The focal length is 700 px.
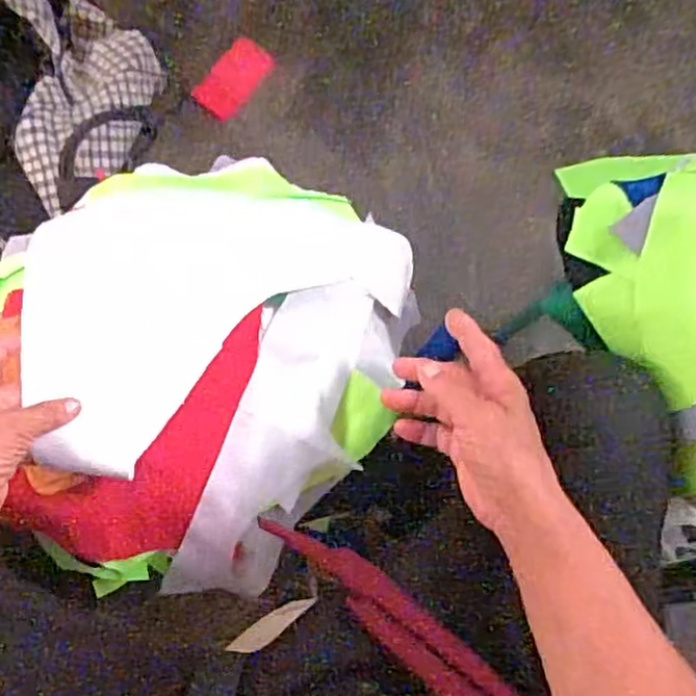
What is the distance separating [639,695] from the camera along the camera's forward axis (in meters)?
0.395

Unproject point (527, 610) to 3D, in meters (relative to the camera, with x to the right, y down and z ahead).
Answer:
(0.105, 0.163, 0.435)

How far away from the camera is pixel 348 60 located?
1.151 meters

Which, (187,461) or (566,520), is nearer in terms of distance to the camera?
(566,520)

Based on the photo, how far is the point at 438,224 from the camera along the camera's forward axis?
1076 mm

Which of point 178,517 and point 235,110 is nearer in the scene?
point 178,517

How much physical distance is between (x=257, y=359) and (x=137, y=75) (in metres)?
0.613

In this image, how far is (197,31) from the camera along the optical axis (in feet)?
3.704

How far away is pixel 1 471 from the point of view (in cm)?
44.0

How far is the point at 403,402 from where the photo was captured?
1.707ft

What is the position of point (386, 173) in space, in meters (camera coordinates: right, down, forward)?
(0.042, -0.248, 1.104)

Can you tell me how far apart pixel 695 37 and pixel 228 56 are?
0.684 meters

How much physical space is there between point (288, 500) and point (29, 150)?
2.044 feet

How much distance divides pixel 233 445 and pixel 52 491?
0.516ft

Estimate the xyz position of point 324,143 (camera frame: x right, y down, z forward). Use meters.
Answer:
(-0.051, -0.299, 1.119)

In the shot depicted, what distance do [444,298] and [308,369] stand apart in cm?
50.9

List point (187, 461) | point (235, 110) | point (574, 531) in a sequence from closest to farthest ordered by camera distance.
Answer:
point (574, 531)
point (187, 461)
point (235, 110)

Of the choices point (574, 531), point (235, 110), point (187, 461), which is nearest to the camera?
point (574, 531)

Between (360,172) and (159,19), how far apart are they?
1.277 feet

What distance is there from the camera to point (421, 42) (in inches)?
45.60

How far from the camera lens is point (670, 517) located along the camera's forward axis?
52.0 centimetres

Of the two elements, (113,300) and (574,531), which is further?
(113,300)

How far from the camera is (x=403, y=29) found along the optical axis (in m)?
1.171
